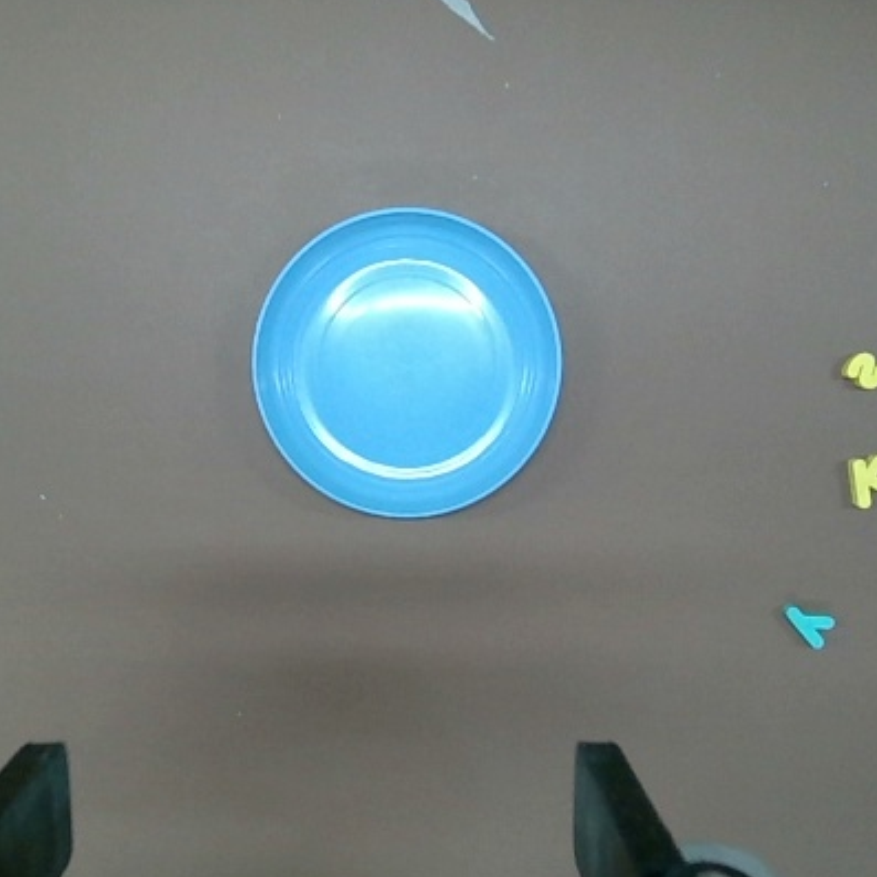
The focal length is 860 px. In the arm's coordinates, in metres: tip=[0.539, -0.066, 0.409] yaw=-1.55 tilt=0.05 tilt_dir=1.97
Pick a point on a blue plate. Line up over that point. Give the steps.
Blue plate: at (407, 350)
Spot straight below the gripper: (391, 466)
Error right in the image ≈ 0.012 m
Error up in the image ≈ 0.077 m
Image right, in the arm's axes = (cos(yaw), sin(yaw)) = (cos(-1.55), sin(-1.55)) = (0.021, -1.000)
Image up, in the arm's axes = (-sin(yaw), cos(yaw)) = (1.000, 0.021)
Move = error right · image right + error up · image up = 0.012 · (0.021, -1.000) + 0.077 · (1.000, 0.021) = (0.077, -0.010) m
Target = tip + move = (0.539, -0.066) + (0.077, -0.010) = (0.616, -0.076) m
Distance to move = √(0.077² + (-0.010)²) = 0.078 m
Lined up before moving (within 0.02 m)? 0.078 ≥ 0.02, so no
